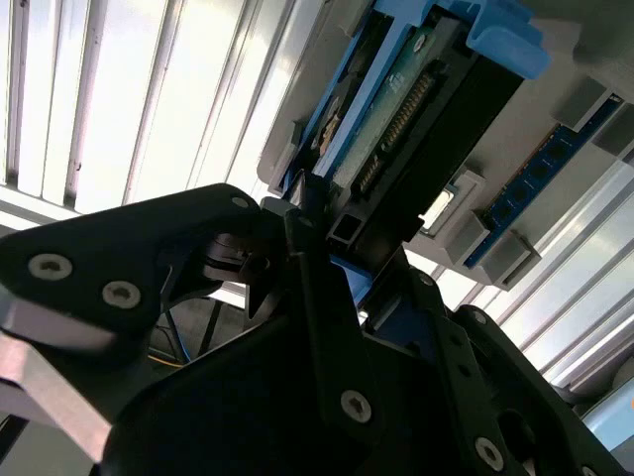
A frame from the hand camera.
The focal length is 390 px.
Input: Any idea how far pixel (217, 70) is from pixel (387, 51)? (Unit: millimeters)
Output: Approximately 147 millimeters.
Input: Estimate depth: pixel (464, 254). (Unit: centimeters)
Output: It's about 26.9 centimeters away.
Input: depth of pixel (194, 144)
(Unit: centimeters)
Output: Maybe 26.5 centimeters.
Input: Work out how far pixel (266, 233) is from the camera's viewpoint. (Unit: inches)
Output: The camera is 4.3 inches from pixel (266, 233).
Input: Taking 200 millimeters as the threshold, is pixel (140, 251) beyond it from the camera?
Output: no
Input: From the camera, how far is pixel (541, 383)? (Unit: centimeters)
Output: Approximately 9.9 centimeters.
